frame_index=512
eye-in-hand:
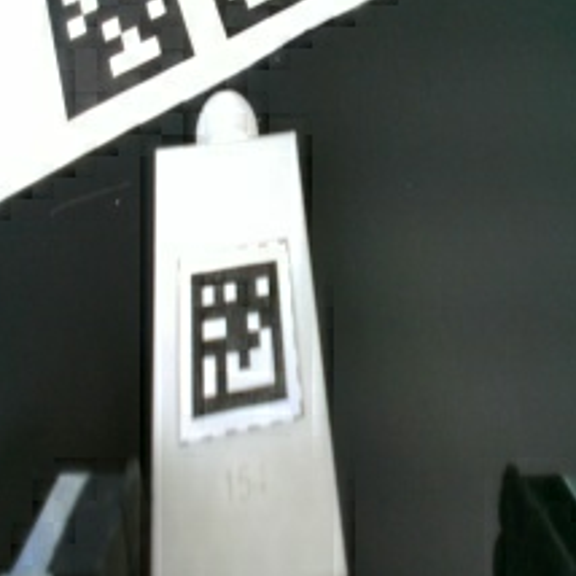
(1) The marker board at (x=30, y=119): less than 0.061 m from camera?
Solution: no
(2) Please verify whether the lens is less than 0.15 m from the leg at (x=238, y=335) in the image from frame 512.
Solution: yes
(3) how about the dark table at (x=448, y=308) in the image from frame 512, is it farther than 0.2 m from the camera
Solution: no
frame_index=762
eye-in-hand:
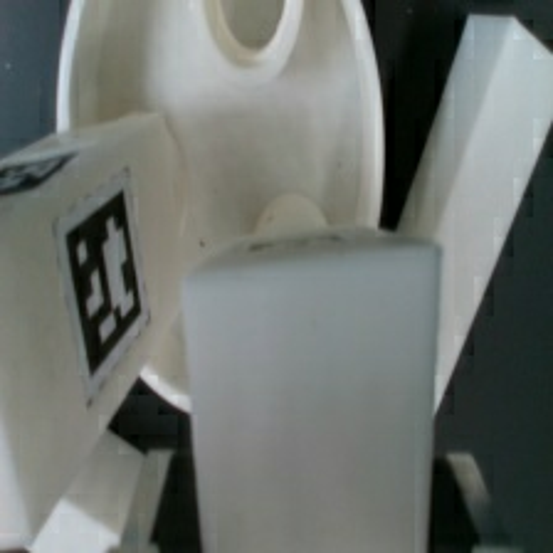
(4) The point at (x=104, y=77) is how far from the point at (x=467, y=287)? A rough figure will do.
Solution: 0.13 m
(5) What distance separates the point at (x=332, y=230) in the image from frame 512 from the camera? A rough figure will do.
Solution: 0.14 m
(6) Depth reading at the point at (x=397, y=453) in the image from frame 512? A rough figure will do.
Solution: 0.12 m
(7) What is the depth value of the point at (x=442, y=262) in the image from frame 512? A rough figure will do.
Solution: 0.14 m
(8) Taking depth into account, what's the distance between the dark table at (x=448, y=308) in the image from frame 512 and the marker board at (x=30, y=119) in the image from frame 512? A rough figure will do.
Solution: 0.15 m
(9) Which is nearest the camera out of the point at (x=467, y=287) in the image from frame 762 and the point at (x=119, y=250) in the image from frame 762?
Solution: the point at (x=119, y=250) in the image from frame 762
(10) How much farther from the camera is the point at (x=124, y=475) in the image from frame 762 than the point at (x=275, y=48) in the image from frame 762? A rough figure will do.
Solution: 0.04 m
